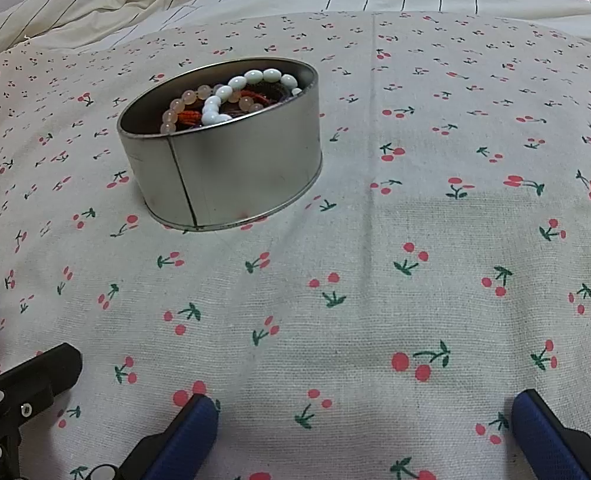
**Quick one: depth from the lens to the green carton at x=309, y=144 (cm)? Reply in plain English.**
I'd need a view that shows the green carton, and this one doesn't.

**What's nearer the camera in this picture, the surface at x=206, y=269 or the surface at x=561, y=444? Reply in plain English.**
the surface at x=561, y=444

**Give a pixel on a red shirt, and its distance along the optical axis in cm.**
I can't see the red shirt here.

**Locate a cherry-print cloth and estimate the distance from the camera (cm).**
x=421, y=286, 11.6 centimetres

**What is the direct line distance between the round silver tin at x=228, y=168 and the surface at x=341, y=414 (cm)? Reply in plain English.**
10.0 centimetres

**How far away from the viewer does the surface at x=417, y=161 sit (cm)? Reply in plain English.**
Approximately 16.0 centimetres.

